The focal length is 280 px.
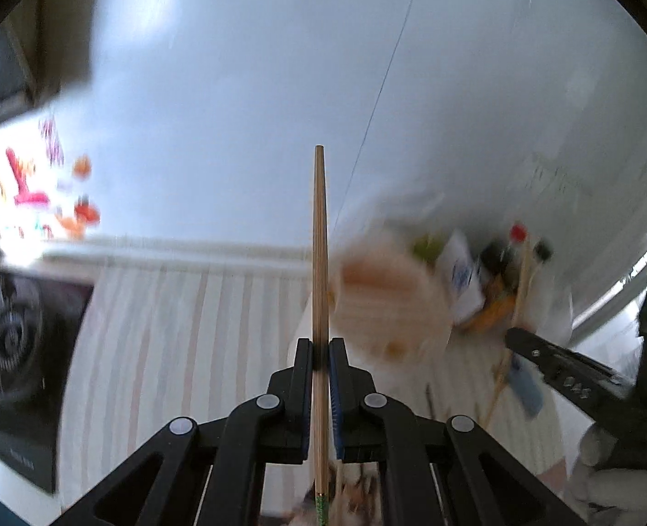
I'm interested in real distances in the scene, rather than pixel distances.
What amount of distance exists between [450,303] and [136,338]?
491 mm

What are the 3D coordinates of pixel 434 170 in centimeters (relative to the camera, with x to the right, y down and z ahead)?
(16.1, -13.5, 37.1)

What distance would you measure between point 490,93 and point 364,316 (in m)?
0.326

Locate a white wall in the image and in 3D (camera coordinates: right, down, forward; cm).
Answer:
[362,75], at (4.4, -21.0, 26.3)

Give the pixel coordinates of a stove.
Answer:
(4, 332)

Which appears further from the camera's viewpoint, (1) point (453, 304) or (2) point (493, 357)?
(2) point (493, 357)

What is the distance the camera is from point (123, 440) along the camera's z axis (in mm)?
263

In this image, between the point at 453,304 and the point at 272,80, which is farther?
the point at 453,304

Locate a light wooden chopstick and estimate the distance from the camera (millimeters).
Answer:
[319,254], 126 millimeters

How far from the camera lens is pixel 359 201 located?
41.2 centimetres

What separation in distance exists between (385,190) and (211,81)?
0.913ft

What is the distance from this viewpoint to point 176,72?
229 mm

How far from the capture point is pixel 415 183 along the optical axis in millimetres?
388

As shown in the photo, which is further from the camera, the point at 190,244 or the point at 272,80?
the point at 190,244

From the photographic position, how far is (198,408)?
1.088 ft

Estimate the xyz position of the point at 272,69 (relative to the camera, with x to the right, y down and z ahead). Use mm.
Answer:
(-55, -211, 249)

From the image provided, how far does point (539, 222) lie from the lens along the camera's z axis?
45.6cm

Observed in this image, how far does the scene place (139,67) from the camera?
0.690ft

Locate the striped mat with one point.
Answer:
[179, 328]

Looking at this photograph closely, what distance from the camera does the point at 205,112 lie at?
0.914ft

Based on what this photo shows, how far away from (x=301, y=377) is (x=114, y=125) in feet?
1.260
